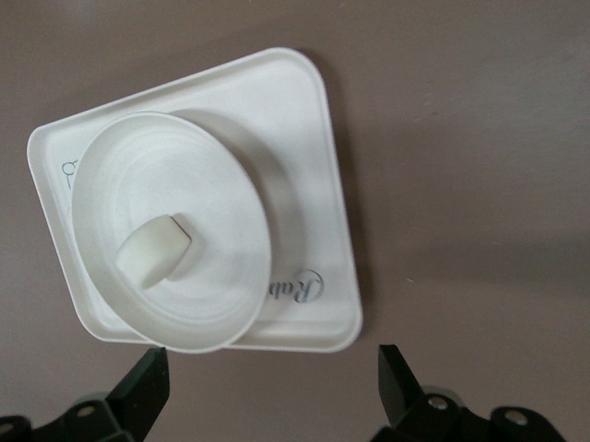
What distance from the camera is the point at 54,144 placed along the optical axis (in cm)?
34.7

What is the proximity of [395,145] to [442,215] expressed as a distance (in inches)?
2.14

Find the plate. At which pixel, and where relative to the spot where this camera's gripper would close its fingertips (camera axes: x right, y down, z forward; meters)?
(221, 184), offset (-0.049, -0.089, 0.117)

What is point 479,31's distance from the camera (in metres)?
0.198

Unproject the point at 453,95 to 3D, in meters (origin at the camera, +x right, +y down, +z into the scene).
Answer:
(0.093, -0.076, 0.211)

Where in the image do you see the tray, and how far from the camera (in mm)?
(313, 139), 248 mm

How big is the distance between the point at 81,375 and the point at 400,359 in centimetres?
44.3

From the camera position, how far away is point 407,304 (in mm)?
253

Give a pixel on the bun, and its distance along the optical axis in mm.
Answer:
(155, 251), 311 mm

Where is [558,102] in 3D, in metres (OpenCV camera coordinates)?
(0.142, -0.065, 0.193)

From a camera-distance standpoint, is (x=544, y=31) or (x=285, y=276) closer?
(x=544, y=31)

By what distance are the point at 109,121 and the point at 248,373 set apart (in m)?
0.259

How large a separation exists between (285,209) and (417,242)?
97 mm

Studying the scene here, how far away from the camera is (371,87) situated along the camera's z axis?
228mm

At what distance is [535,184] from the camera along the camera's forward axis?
20.6 centimetres

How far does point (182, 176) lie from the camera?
29.2 centimetres

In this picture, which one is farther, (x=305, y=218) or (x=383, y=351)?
(x=305, y=218)

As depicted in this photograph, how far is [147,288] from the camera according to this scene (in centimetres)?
31.3

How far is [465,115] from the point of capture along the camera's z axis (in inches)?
8.32
